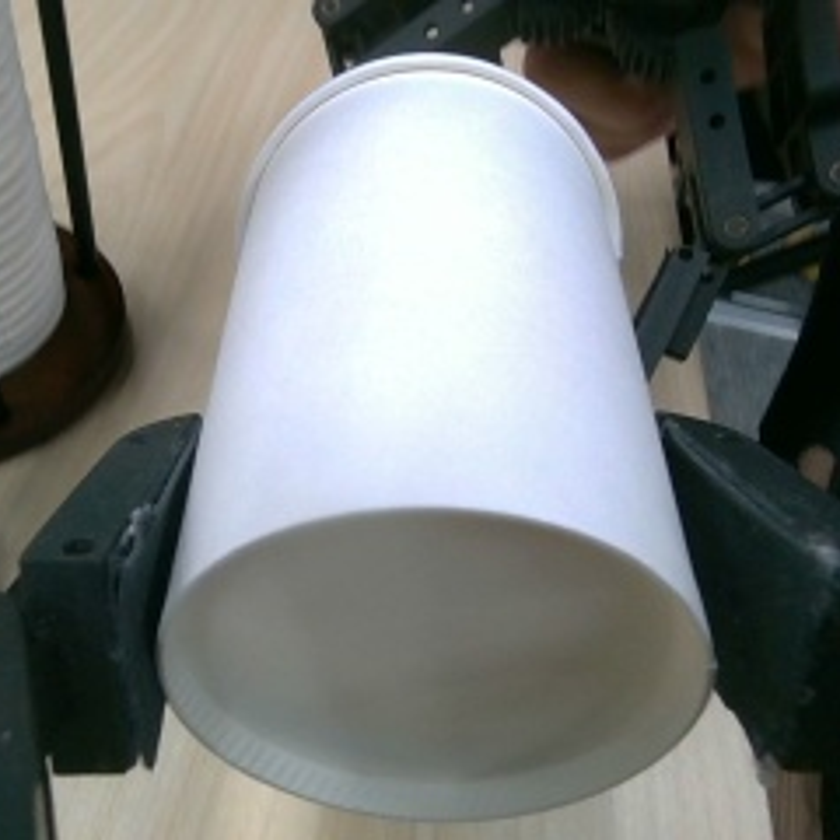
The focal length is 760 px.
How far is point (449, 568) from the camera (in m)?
0.065
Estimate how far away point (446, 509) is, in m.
0.060
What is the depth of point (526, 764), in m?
0.082
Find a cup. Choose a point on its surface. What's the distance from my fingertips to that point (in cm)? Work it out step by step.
Where the fingertips would meet: pixel (419, 471), depth ≈ 11.4 cm
Cup: pixel (435, 509), depth ≈ 6.0 cm
Forward = object depth - fingertip depth = 6.0 - 11.4 = -5.4 cm
Right of the fingertips ≈ -0.3 cm
Down from the fingertips ≈ 0.0 cm
Total distance = √(forward² + right² + down²) = √((-5.4)² + (-0.3)² + 0.0²) = 5.4 cm
